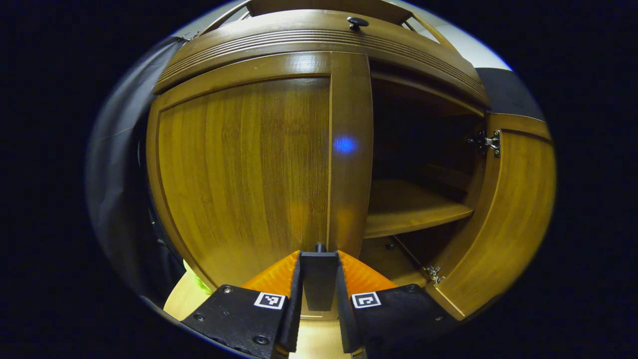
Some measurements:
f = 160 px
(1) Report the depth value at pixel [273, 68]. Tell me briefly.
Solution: The depth is 100 mm.
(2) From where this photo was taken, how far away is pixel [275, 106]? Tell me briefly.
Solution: Somewhere near 113 mm.
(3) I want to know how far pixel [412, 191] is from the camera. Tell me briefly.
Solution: Its depth is about 310 mm.
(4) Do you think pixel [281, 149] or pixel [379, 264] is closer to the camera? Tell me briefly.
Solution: Pixel [281, 149], it seems.
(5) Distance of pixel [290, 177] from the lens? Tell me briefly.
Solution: Approximately 130 mm.
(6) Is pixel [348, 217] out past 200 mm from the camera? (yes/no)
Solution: no
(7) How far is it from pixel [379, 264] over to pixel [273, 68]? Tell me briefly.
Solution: My estimate is 551 mm.
